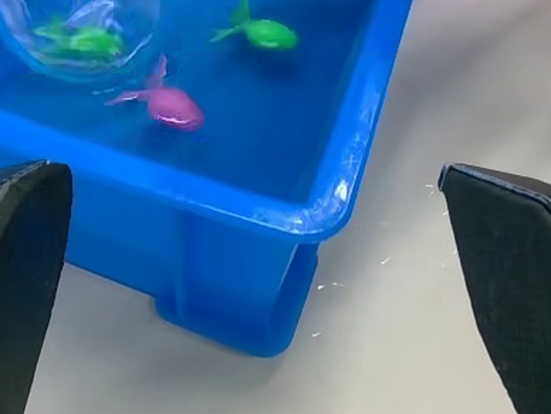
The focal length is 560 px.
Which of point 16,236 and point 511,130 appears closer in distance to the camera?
point 16,236

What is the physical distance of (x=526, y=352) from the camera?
3.05 inches

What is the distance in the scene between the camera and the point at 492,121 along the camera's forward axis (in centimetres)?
28.2

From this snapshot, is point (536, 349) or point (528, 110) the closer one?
point (536, 349)

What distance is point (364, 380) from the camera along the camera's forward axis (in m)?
0.190

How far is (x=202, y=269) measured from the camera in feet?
0.537

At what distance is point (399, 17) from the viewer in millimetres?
182

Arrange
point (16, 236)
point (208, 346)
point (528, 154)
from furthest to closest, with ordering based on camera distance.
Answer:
point (528, 154)
point (208, 346)
point (16, 236)

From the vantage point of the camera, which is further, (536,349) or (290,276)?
(290,276)

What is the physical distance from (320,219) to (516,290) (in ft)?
0.190

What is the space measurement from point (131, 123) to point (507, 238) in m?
0.168

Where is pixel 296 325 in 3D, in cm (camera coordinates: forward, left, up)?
(18.9, -0.7, -3.9)

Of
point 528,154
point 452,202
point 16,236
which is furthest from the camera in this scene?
point 528,154

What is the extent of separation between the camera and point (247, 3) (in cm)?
27.0

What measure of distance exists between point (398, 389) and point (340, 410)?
21 millimetres

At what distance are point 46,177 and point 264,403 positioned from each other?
0.413 feet

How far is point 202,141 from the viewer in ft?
0.723

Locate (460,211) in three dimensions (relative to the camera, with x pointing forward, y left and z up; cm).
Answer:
(9.6, -3.1, -0.1)

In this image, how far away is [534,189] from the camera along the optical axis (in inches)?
3.10

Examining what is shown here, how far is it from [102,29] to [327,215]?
134 millimetres

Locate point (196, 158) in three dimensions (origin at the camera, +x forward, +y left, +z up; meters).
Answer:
(0.216, 0.031, 0.019)

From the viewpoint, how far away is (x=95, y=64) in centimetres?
21.3

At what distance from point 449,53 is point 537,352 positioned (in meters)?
0.261
